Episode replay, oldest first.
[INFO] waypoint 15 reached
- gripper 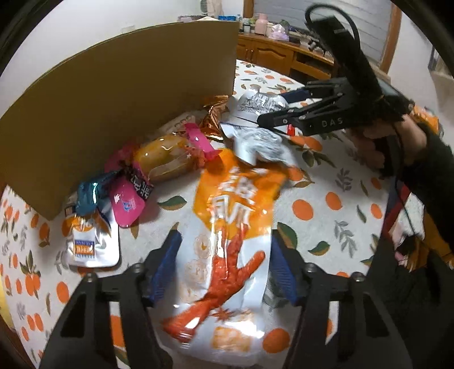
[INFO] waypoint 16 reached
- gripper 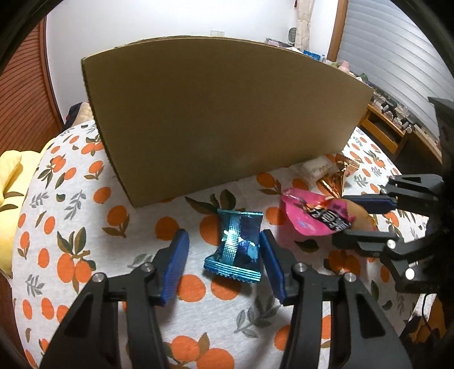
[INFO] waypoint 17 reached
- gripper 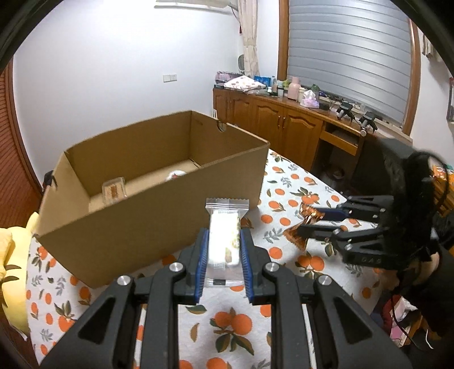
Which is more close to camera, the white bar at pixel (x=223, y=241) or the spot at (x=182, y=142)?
the white bar at pixel (x=223, y=241)
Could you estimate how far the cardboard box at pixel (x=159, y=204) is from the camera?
0.163 m
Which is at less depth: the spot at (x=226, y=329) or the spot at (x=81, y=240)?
the spot at (x=81, y=240)
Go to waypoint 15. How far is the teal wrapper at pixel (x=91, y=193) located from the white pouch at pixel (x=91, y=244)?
0.042 m
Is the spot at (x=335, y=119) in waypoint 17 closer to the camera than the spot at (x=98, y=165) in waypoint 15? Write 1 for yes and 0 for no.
0
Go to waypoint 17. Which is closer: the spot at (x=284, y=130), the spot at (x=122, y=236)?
the spot at (x=122, y=236)
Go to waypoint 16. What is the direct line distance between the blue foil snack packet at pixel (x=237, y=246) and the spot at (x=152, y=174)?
0.076 m
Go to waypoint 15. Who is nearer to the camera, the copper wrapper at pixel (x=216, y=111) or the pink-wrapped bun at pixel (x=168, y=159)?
the pink-wrapped bun
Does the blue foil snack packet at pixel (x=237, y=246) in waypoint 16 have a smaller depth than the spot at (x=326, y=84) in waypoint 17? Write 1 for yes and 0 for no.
1
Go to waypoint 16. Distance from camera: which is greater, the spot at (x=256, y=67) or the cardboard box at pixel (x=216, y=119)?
the cardboard box at pixel (x=216, y=119)
